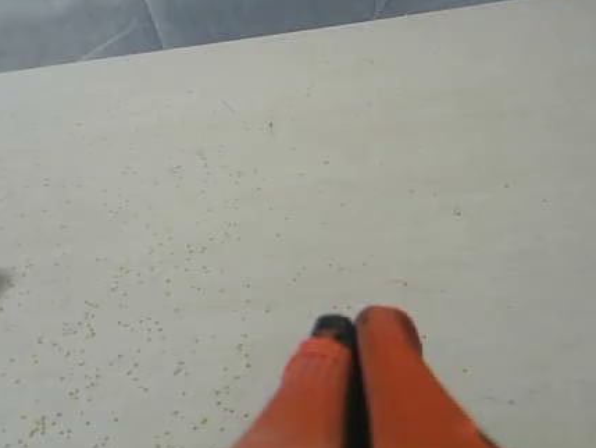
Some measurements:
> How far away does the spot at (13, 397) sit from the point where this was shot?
36.3 cm
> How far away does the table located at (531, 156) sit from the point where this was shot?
43.6 cm
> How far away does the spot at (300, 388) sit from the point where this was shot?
9.3 cm
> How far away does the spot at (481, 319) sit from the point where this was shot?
34.1 cm
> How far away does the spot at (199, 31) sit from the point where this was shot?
78.6 cm
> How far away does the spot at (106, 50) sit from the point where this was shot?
81.2 cm
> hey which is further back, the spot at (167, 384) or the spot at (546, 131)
The spot at (546, 131)
